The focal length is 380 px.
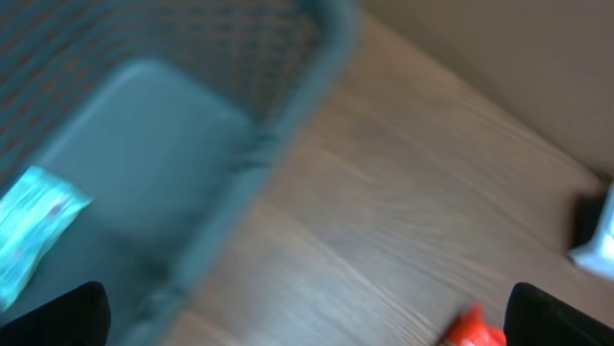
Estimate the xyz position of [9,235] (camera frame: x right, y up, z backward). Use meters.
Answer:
(-0.324, -0.068, -0.402)

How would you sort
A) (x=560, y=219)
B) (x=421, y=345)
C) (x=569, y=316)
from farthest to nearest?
(x=560, y=219)
(x=421, y=345)
(x=569, y=316)

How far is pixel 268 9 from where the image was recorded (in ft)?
1.04

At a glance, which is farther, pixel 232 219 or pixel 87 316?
pixel 232 219

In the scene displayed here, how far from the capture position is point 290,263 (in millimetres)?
496

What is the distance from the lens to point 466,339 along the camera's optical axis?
0.47 metres

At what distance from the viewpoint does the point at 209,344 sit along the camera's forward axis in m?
0.45

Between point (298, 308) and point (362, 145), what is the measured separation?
251 mm

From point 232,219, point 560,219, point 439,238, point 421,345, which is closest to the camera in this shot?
point 232,219

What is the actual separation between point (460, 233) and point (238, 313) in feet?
1.10

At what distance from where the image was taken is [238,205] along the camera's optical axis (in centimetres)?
22.9

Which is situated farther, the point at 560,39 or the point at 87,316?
the point at 560,39

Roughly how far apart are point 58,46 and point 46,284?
26.1 centimetres

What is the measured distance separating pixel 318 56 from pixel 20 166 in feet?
1.29

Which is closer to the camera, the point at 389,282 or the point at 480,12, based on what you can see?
the point at 389,282

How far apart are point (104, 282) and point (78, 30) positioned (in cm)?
28.3

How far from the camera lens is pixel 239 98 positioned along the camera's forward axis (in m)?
0.49

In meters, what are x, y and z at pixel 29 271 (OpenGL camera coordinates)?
(-0.302, -0.107, -0.401)

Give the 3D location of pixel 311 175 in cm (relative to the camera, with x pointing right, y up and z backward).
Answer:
(0.6, -0.3, -53.9)

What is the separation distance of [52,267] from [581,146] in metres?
0.78

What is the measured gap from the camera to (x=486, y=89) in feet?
2.11

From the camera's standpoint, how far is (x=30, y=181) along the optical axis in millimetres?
428

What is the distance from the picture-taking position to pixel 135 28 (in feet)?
1.53
